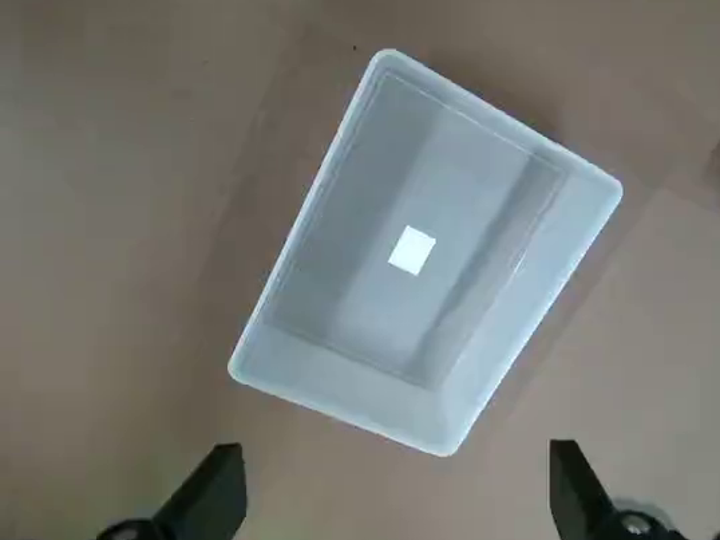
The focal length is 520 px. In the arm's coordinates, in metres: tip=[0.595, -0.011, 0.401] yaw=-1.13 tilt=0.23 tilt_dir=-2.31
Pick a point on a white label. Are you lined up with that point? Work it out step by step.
White label: pixel (415, 245)
Spot straight below the gripper: (387, 189)
Offset right in the picture ≈ 0.027 m
Offset up in the picture ≈ -0.062 m
Picture right, in the arm's axes = (cos(yaw), sin(yaw)) = (cos(-1.13), sin(-1.13)) = (0.427, -0.904)
Picture up, in the arm's axes = (-sin(yaw), cos(yaw)) = (0.904, 0.427)
Move = offset right · picture right + offset up · picture up = 0.027 · (0.427, -0.904) + (-0.062) · (0.904, 0.427) = (-0.045, -0.051) m
Target = tip + move = (0.595, -0.011) + (-0.045, -0.051) = (0.550, -0.062) m
Distance to move = √((-0.045)² + (-0.051)²) = 0.068 m
Lined up (within 0.02 m)? 0.068 ≥ 0.02, so no
